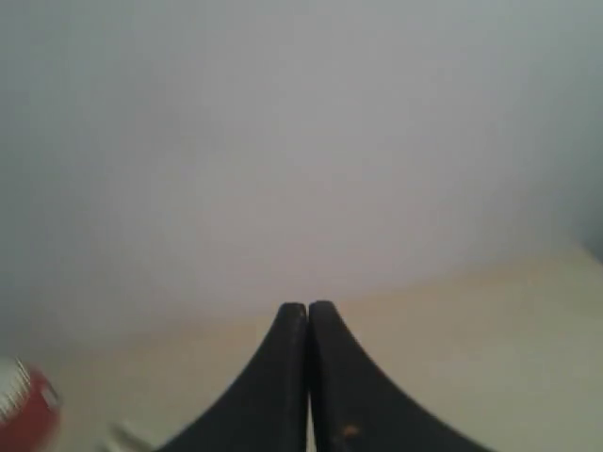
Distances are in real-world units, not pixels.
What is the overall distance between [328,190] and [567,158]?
0.299 metres

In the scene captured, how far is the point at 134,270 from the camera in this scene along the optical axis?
1.980 feet

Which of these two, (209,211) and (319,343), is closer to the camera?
(319,343)

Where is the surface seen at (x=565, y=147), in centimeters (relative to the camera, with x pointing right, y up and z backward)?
(32.5, 7.4, -57.3)

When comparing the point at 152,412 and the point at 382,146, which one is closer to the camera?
the point at 382,146

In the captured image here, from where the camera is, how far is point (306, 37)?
1.590 ft

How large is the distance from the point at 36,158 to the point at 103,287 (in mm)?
186

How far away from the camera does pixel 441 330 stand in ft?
2.138

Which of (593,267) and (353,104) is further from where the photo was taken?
(593,267)

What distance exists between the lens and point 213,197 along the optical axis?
0.567m

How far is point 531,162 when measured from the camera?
0.578 m

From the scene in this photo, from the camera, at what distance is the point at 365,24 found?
19.05 inches

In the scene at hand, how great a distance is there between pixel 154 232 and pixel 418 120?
1.143ft

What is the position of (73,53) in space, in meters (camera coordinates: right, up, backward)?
(-0.228, 0.156, -0.472)

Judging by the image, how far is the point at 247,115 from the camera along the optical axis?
52.1 cm

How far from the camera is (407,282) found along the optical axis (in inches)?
25.53

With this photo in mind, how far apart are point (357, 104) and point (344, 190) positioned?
10.7 centimetres

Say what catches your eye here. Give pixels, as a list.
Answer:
- drum (24, 414)
